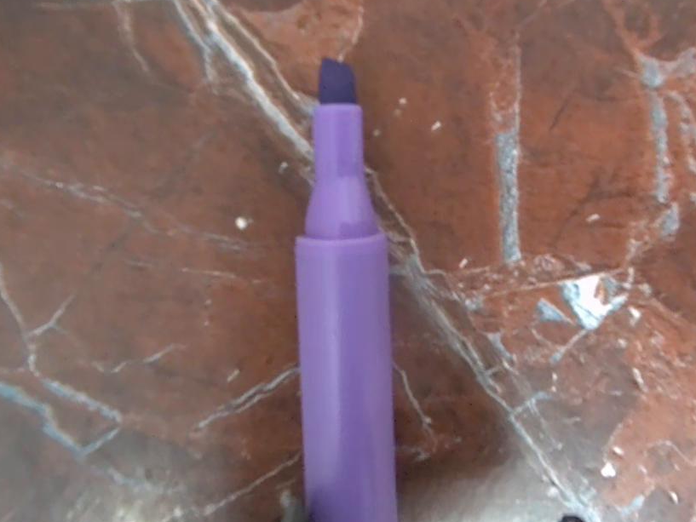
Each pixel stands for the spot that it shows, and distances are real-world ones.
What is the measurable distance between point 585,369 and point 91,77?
10.0cm

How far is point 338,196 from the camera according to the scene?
0.094m

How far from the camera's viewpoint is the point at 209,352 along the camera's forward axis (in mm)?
106

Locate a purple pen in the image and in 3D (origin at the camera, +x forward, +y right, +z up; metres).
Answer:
(348, 352), at (0.094, 0.001, -0.013)

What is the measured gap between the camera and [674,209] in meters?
0.103

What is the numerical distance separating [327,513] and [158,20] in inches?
3.17

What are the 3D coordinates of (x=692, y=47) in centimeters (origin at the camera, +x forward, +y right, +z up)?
(9.9, 6.6, 3.8)

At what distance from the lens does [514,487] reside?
0.362ft

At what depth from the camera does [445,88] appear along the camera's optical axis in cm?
10.0

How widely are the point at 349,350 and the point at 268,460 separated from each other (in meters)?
0.028

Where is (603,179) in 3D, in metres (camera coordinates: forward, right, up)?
(0.102, 0.049, 0.015)

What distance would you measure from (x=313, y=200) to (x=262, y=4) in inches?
1.27

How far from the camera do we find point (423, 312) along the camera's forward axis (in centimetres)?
10.5

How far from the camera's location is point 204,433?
10.8 centimetres

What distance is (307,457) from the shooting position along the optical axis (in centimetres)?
10.0
